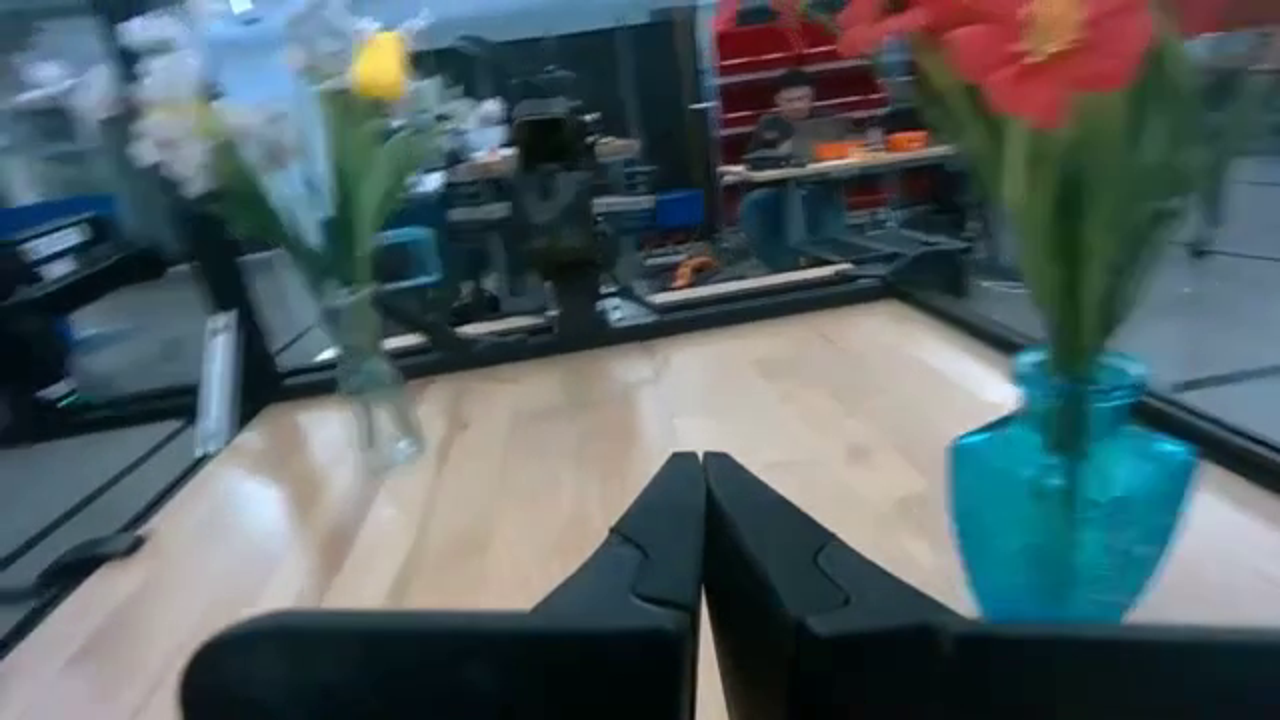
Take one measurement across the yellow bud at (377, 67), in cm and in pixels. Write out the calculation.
True span ≈ 3.6 cm
Opposite edges: (353, 67), (409, 67)
Apparent span = 409 − 353 = 56 px
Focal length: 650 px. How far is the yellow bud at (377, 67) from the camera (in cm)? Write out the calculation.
Depth = focal length × true span ÷ apparent span = 650 × 3.6 ÷ 56 = 41.8 cm
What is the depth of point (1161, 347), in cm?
236.6
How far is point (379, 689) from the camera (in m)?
0.04
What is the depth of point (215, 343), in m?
0.65
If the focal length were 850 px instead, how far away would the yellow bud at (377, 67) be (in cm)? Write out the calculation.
Depth = focal length × true span ÷ apparent span = 850 × 3.6 ÷ 56 = 54.6 cm
